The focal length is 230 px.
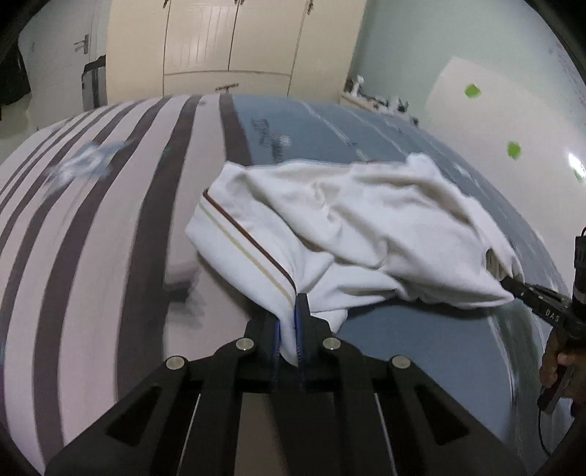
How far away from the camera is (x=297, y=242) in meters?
0.16

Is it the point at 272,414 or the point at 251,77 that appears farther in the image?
the point at 251,77

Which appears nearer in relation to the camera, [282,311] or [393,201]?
[282,311]

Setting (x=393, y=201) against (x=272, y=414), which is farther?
(x=393, y=201)

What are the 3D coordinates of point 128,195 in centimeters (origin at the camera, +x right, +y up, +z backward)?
(-19.4, 5.4, -21.8)

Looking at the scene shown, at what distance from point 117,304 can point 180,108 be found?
0.56m

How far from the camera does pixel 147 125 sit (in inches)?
14.97

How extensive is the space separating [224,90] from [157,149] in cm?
114.0

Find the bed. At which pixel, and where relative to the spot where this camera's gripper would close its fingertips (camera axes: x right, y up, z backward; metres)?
[110, 238], offset (-0.176, 0.037, -0.041)

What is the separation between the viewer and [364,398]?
0.168 feet

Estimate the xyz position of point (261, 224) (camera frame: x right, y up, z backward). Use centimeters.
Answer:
(-1.9, 1.1, -15.3)

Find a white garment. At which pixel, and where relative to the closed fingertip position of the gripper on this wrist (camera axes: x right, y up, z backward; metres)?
[366, 227], offset (0.062, 0.045, -0.040)

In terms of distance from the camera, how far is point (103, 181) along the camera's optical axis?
9.04 inches

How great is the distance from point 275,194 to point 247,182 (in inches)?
0.94

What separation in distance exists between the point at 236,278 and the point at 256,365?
0.07m

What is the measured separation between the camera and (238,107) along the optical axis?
1.721 ft

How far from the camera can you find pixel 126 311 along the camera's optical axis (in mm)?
133

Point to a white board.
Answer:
[513,121]

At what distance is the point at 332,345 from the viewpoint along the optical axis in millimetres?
79

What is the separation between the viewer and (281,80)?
1169 mm

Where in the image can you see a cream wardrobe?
[234, 48]
